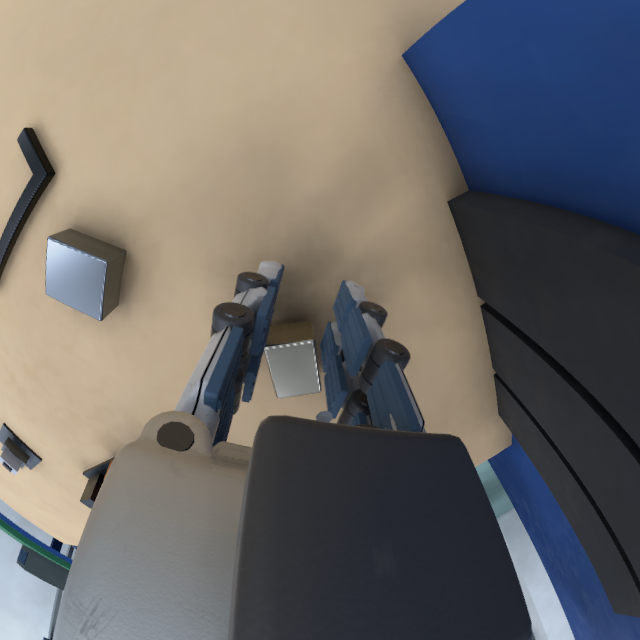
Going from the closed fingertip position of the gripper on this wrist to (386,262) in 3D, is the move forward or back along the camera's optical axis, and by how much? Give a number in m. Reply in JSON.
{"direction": "forward", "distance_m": 0.026}

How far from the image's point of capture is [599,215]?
6.5 cm

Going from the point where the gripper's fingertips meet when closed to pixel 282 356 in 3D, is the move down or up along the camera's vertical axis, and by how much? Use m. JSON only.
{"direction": "down", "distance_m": 0.020}

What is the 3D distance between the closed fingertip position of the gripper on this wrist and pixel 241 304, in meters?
0.054

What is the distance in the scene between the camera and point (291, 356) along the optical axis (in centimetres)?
17.0

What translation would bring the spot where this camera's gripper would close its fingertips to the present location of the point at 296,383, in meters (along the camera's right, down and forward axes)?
(-0.006, 0.039, 0.031)

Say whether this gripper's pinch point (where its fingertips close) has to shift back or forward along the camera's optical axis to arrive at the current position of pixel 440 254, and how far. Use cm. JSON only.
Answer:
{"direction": "forward", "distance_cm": 2.7}

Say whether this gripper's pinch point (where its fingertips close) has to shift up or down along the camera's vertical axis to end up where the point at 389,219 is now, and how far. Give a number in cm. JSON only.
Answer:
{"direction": "up", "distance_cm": 6.5}

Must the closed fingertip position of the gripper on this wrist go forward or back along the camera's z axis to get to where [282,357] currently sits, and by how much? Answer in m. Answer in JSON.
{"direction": "forward", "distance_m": 0.020}

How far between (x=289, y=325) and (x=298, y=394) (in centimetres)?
4.7

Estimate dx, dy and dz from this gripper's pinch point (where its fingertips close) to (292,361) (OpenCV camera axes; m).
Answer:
(-0.008, 0.023, 0.022)

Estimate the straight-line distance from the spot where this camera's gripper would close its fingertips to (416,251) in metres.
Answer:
0.090

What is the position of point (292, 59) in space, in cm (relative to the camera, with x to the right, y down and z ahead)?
(-1.6, -14.8, 11.0)

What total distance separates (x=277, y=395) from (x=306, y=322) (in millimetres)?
53

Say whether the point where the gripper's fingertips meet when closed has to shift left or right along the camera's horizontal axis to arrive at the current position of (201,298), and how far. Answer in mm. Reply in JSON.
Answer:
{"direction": "left", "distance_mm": 69}

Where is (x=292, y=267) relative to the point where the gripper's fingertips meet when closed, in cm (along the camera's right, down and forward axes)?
(-0.8, -3.5, 2.1)

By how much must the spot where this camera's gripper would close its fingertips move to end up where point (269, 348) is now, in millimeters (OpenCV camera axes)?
(-21, 14, 16)

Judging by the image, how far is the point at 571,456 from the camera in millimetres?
123

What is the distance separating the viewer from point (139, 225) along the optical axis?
144mm

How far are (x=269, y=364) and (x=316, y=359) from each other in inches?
1.16
